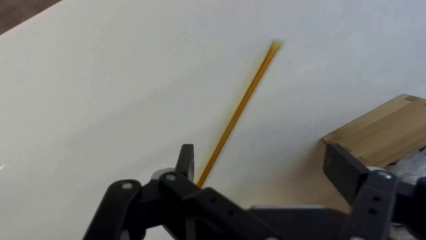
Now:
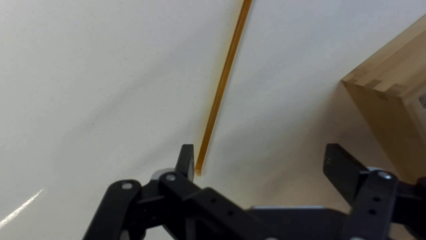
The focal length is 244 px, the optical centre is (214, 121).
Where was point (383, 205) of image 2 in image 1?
on the gripper
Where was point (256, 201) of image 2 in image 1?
hidden
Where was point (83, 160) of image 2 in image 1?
[98, 171]
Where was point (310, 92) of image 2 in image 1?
[295, 143]
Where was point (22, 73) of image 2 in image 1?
[62, 94]
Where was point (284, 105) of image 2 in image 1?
[274, 151]
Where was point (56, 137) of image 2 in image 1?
[79, 149]
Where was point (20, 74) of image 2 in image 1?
[60, 94]
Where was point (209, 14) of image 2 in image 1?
[229, 73]
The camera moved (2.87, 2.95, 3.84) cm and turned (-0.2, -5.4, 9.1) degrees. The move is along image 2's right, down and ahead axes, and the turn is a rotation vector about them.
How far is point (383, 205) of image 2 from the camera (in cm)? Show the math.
Match in image 1: it moves with the camera, so can't triangulate
Depth by eye ~ 8.8 cm
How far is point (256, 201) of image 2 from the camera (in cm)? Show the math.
Match in image 1: hidden, so can't triangulate
Depth by eye ~ 22.7 cm
